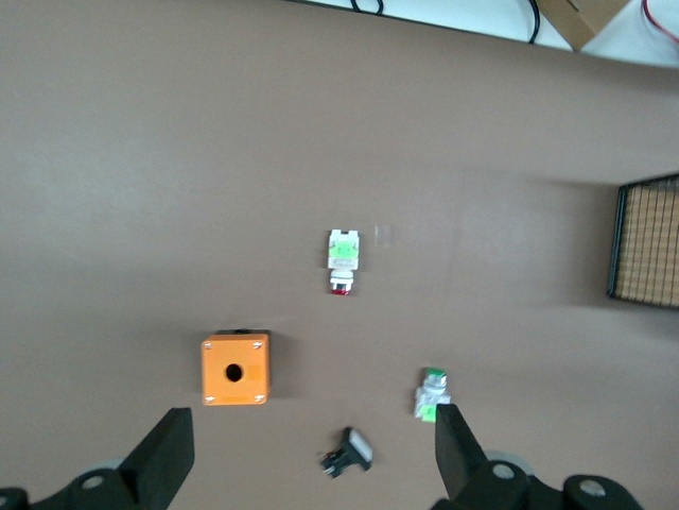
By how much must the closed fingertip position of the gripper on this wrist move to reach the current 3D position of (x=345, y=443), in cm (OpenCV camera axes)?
(1.4, 17.5, 36.4)

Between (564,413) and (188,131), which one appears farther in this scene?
(564,413)

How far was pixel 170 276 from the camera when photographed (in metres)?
0.535

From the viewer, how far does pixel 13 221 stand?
0.523 metres

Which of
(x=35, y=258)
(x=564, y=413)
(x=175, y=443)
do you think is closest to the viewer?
(x=175, y=443)

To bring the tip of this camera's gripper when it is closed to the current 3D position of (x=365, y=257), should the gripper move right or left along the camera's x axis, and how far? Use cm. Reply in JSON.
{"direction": "right", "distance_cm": 4.0}

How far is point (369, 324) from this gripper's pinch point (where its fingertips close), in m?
0.389

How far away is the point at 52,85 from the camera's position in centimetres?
51.9

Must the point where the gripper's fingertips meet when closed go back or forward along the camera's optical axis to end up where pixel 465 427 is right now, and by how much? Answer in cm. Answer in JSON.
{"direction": "back", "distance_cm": 3.4}

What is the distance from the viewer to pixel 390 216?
54.6 centimetres

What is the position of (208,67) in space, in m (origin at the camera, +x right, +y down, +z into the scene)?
(-0.173, -0.248, 0.527)

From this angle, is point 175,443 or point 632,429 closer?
point 175,443

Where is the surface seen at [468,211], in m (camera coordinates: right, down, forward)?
(0.168, -0.064, 0.551)

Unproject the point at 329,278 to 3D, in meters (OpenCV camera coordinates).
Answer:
(-0.018, 0.025, 0.545)

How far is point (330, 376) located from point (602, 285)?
0.394 meters

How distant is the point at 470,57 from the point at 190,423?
0.560 meters

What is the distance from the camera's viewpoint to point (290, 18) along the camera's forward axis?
0.530m

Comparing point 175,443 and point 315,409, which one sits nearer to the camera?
point 175,443

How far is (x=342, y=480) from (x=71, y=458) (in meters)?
0.360

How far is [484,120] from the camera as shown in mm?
547

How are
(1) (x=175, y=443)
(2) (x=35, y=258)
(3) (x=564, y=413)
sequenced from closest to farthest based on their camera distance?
(1) (x=175, y=443)
(2) (x=35, y=258)
(3) (x=564, y=413)

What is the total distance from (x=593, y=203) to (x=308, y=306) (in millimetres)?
413

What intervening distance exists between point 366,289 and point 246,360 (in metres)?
0.177

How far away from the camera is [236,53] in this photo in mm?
528

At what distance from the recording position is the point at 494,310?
0.557 meters

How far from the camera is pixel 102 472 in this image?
107 millimetres

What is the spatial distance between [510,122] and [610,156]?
0.483 feet
